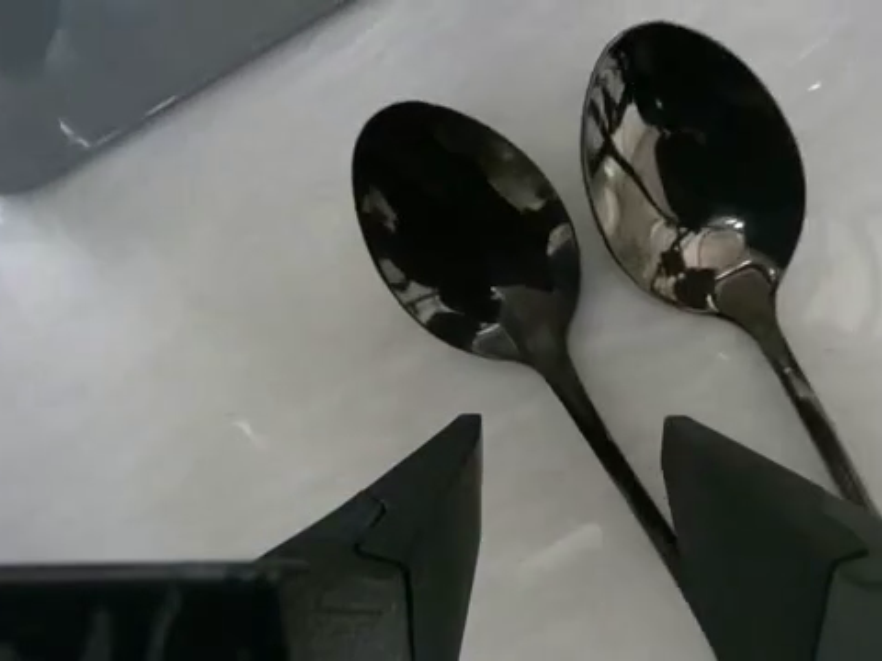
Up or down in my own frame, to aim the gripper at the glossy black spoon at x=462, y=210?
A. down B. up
B
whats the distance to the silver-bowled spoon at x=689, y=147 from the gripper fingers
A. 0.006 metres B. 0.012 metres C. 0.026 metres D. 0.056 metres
D
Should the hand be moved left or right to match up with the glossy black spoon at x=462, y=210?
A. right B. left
B
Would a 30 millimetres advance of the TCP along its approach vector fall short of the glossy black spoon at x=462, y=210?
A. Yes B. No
B
